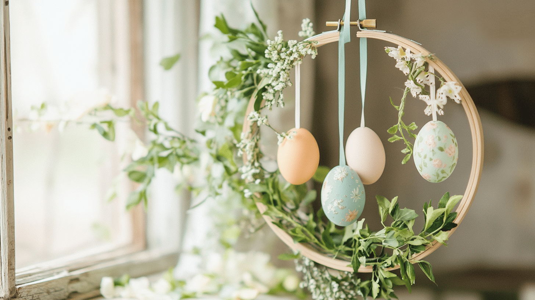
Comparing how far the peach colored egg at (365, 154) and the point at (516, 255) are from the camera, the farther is the point at (516, 255).
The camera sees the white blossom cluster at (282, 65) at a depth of 41.5 centimeters.
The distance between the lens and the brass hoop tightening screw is 40.3 centimeters.
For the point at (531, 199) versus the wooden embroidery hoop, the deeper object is the point at (531, 199).
